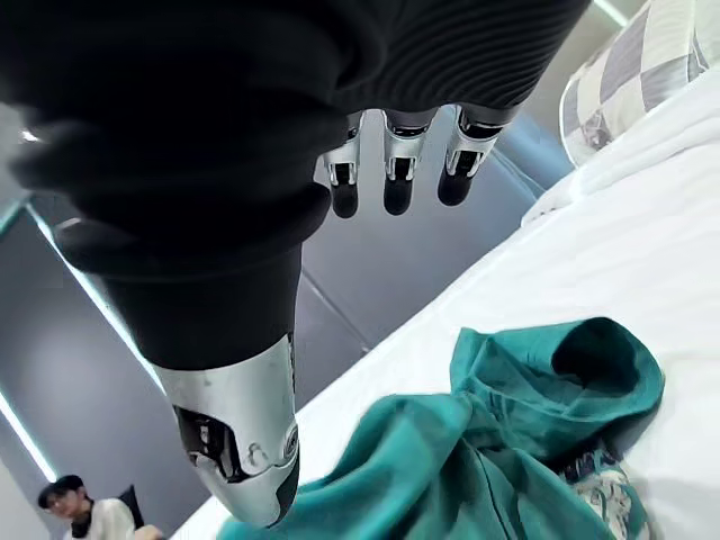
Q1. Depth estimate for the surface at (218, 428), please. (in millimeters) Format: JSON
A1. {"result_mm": 66}

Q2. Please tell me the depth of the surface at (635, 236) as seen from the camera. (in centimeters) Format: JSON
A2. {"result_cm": 34.9}

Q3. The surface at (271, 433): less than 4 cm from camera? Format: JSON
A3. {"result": false}

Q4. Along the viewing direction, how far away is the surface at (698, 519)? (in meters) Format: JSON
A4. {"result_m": 0.101}

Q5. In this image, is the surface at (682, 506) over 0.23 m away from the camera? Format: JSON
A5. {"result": false}

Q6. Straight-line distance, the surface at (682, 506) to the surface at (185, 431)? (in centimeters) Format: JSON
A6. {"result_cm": 15.6}

